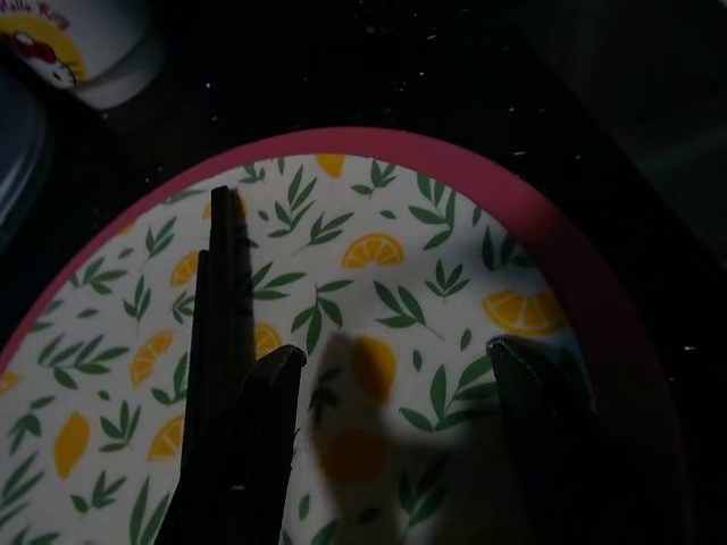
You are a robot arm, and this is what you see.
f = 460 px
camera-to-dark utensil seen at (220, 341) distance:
13.2cm
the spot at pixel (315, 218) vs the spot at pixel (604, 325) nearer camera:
The spot at pixel (604, 325)
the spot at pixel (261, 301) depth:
15.3cm
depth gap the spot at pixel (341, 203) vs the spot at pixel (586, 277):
4.2cm
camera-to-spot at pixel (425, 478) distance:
11.2cm
